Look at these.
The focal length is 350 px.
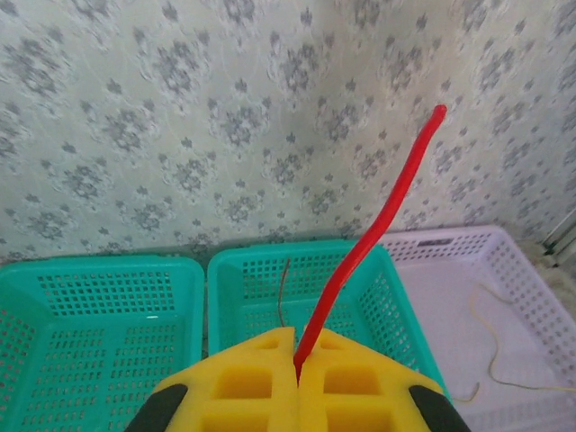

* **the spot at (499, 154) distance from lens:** 50.7 centimetres
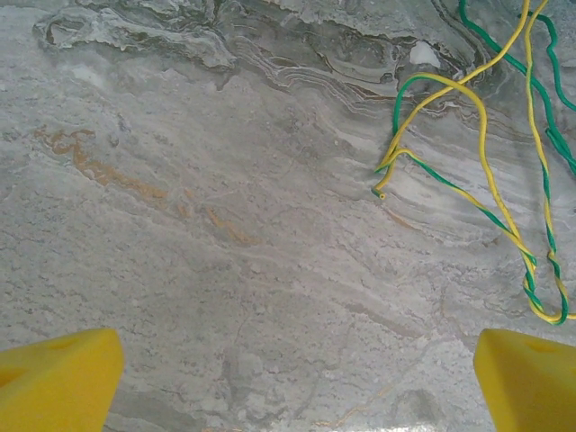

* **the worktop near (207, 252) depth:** 18.2 centimetres
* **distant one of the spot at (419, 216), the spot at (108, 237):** the spot at (419, 216)
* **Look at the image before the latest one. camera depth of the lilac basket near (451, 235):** 60.4 centimetres
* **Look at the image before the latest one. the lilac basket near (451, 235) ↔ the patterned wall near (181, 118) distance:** 47.6 centimetres
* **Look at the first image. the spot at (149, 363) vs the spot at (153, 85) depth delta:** 15.3 centimetres
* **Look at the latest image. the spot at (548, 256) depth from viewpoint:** 21.9 centimetres
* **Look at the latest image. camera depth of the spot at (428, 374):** 19.3 centimetres
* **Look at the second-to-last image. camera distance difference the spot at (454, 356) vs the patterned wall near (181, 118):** 17.3 centimetres
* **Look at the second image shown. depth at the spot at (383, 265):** 19.9 centimetres
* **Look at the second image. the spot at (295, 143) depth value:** 20.1 centimetres
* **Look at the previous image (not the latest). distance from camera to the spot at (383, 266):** 51.2 centimetres
